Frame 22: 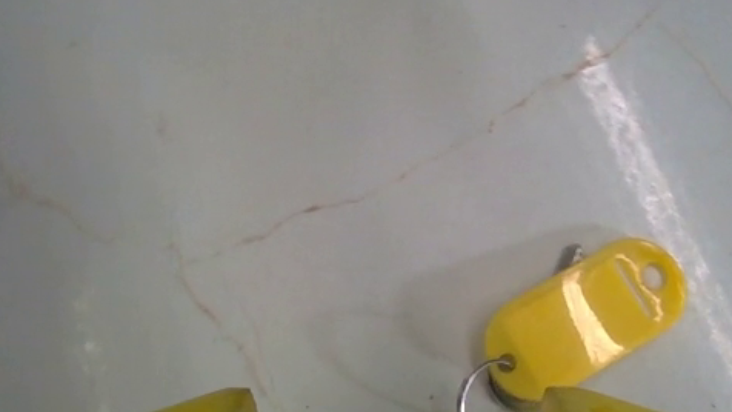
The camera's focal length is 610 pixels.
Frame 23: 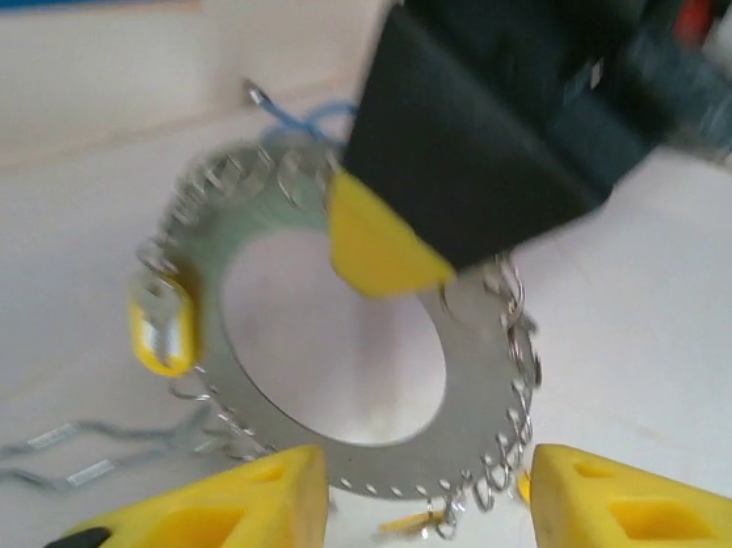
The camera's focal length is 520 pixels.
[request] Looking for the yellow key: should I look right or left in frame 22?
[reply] right
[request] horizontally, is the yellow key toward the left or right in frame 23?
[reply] left
